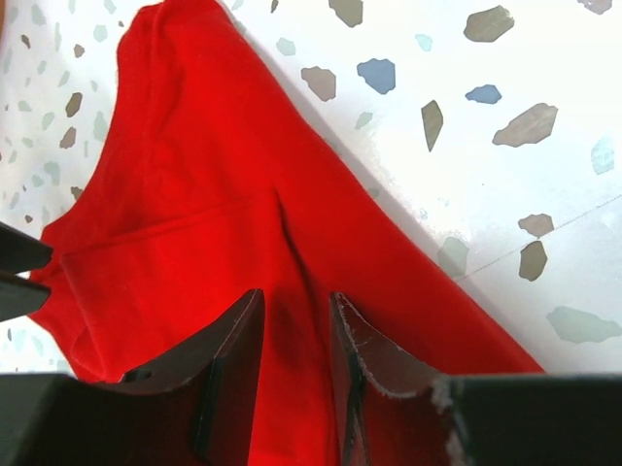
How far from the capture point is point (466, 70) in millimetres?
137

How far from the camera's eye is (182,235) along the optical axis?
0.191m

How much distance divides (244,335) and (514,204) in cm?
10.1

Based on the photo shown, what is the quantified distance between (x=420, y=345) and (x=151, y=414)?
0.110 meters

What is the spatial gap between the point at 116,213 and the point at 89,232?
3.3cm

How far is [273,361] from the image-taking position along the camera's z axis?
0.160 meters

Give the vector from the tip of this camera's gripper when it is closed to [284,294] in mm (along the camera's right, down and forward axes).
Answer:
(-6, 0, 10)

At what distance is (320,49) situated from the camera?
0.536ft

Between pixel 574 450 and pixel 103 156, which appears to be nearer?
pixel 574 450

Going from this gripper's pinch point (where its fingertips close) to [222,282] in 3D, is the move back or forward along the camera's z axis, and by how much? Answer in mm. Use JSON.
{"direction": "forward", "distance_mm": 32}

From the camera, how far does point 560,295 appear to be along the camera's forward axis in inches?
5.02

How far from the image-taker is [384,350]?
8.7 centimetres

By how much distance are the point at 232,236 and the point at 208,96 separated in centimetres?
6.9

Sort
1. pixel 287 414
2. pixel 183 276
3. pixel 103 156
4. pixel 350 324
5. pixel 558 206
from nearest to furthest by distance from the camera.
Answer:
pixel 350 324, pixel 558 206, pixel 287 414, pixel 183 276, pixel 103 156

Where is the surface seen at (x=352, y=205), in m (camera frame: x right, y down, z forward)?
(0.013, -0.012, 0.145)

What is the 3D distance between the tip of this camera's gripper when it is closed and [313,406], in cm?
4.7

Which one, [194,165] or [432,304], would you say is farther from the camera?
[194,165]

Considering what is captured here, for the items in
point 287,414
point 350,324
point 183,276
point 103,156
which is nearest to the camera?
point 350,324

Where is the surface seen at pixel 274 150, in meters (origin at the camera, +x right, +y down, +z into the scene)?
(-0.018, -0.036, 0.161)

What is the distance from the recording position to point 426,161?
5.73 inches

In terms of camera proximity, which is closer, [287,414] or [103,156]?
[287,414]

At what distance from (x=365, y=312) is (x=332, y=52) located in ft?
0.358

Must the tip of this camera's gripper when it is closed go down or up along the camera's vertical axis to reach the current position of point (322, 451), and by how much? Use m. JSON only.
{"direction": "down", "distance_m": 0.064}

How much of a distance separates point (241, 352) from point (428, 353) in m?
0.073

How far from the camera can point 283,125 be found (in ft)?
0.526

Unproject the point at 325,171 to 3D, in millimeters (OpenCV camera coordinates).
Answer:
(3, -26, 152)

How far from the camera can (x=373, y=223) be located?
0.465ft
